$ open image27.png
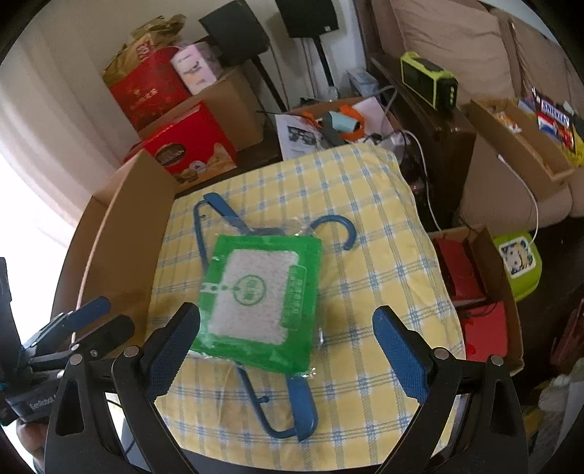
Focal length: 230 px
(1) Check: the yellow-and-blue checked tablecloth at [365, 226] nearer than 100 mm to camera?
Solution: no
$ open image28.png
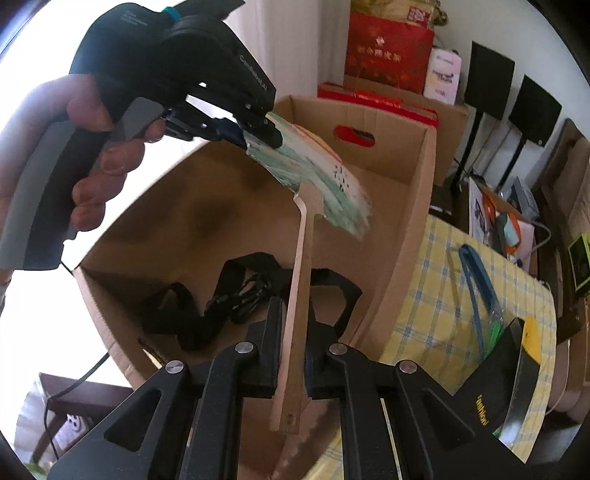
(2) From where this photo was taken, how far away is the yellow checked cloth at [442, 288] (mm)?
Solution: 224
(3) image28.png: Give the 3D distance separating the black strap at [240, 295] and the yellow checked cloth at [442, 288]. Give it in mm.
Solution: 233
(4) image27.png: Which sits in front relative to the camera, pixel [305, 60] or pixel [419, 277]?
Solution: pixel [419, 277]
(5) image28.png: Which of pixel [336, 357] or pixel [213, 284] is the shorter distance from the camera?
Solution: pixel [336, 357]
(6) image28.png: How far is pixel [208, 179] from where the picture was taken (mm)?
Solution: 254
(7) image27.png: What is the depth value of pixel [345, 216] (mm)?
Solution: 250
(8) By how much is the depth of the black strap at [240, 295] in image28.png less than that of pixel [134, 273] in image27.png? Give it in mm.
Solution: 51
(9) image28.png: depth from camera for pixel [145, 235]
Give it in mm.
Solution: 203
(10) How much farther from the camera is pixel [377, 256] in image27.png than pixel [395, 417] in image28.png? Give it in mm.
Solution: 160
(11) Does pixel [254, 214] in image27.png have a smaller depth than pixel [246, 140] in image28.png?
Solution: no
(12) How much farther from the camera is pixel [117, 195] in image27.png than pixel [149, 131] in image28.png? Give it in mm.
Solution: 164
